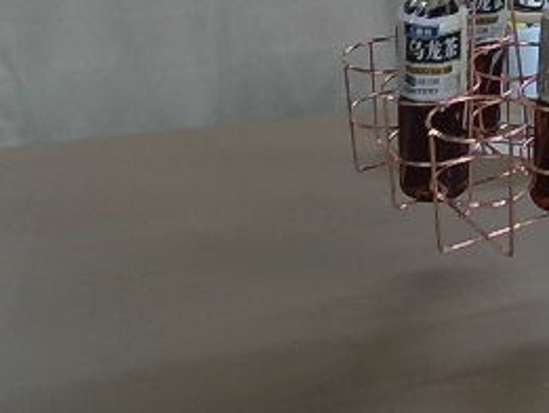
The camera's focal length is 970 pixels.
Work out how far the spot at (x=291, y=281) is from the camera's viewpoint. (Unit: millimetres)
Around 965mm.

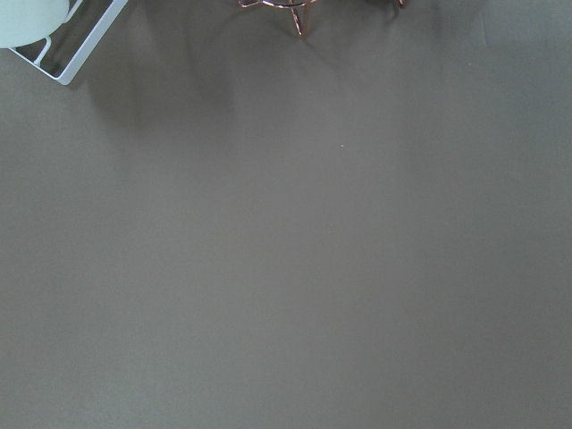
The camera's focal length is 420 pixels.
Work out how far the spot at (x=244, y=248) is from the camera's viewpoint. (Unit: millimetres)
Around 353mm.

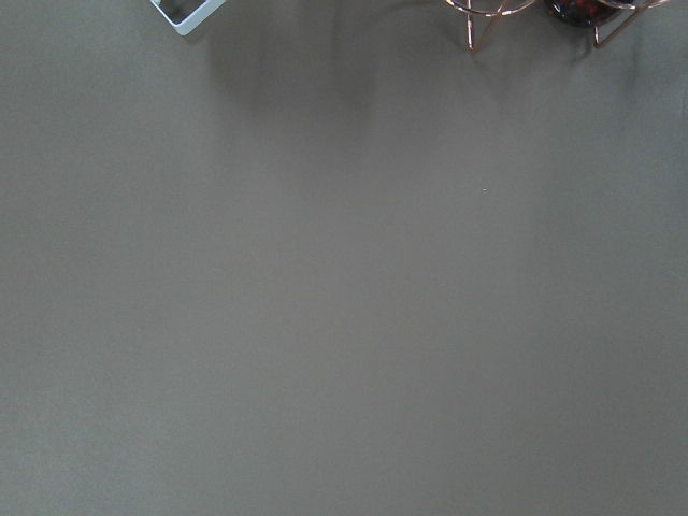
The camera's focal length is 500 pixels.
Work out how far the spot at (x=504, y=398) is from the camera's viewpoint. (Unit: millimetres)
Around 357mm.

